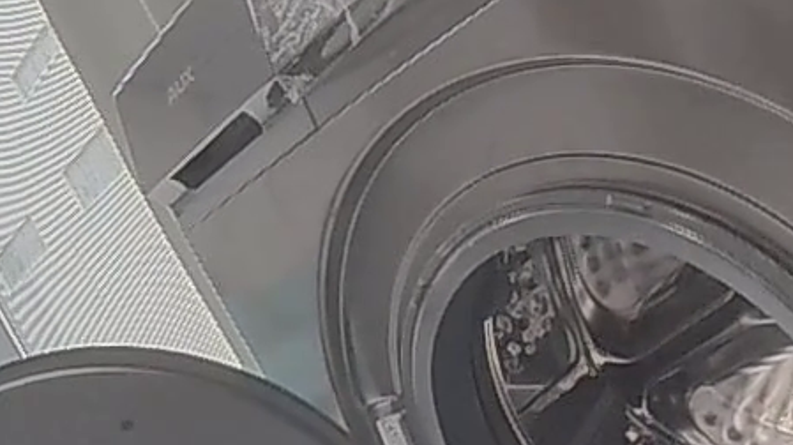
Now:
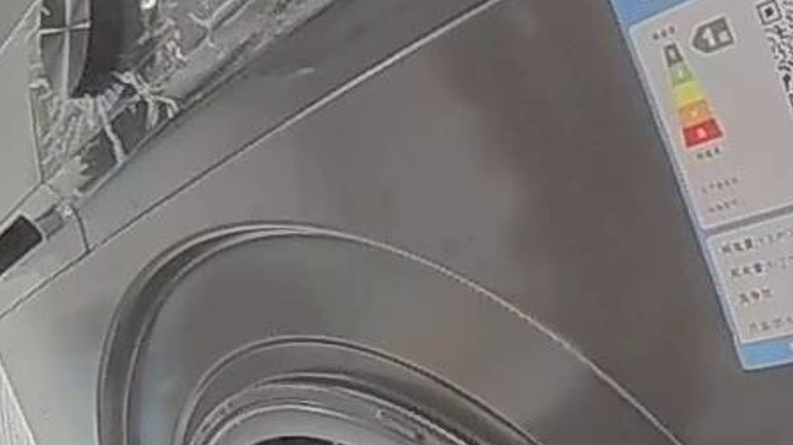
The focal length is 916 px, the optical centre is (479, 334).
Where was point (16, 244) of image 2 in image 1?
[235, 141]
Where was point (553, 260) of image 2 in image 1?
[753, 42]
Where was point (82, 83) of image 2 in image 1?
out of view
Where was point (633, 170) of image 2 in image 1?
out of view
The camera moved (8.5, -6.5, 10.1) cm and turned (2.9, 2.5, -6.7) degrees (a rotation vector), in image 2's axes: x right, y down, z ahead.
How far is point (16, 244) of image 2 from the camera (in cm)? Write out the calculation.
Same point in image 1: (235, 141)
Lens distortion: too large to triangulate
Depth ~ 48.1 cm
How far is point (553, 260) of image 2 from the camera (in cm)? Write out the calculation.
Same point in image 1: (753, 42)
Lens distortion: too large to triangulate
Depth ~ 25.7 cm
